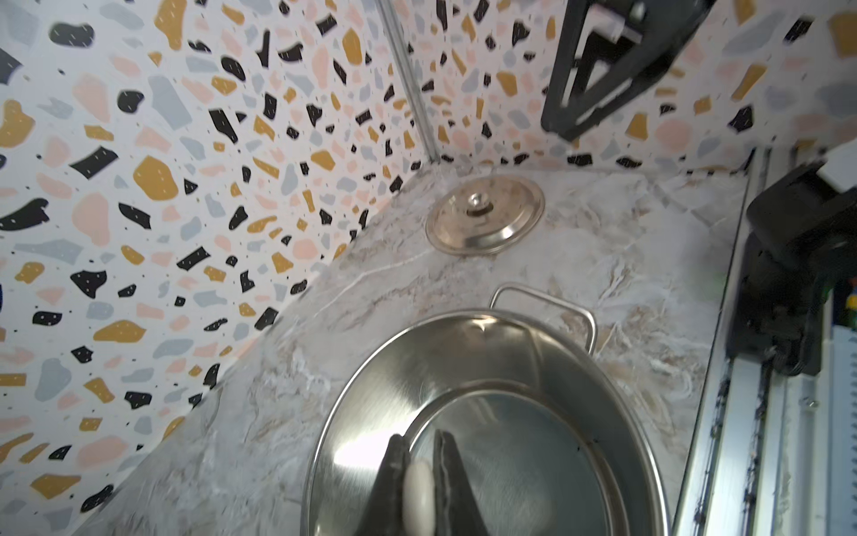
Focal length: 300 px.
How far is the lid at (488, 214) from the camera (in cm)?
63.7
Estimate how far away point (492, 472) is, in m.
0.357
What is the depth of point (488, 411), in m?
0.399
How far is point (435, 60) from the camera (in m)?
0.764
